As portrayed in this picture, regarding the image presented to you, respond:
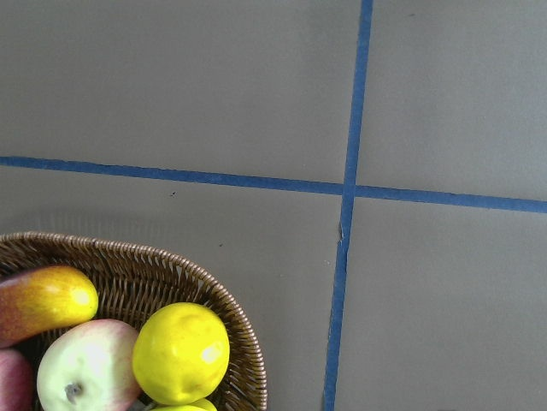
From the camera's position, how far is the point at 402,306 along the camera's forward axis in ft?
1.12

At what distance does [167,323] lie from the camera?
0.29 m

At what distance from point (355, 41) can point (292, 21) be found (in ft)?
0.19

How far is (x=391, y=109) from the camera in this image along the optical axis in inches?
13.59

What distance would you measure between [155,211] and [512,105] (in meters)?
0.33

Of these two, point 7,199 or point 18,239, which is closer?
point 18,239

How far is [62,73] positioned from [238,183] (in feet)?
0.67

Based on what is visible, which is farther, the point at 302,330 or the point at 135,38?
the point at 135,38

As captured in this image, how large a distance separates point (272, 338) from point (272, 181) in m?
0.14

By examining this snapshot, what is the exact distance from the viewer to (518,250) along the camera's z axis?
332 mm

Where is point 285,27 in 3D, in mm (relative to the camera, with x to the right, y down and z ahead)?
(9, -159, 357)

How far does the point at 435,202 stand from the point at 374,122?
0.09 metres

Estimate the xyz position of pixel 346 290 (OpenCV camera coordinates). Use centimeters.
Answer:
(6.3, 7.6, 34.6)

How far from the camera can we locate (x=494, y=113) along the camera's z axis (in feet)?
1.10

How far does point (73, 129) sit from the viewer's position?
0.38 meters

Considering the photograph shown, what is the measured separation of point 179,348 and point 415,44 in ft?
1.03

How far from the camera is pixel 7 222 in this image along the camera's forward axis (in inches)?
14.96

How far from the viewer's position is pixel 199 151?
36.2 cm

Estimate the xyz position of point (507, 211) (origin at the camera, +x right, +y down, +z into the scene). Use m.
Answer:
(0.197, 0.006, 0.334)

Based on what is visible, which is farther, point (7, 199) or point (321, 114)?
point (7, 199)

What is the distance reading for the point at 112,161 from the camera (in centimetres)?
37.1
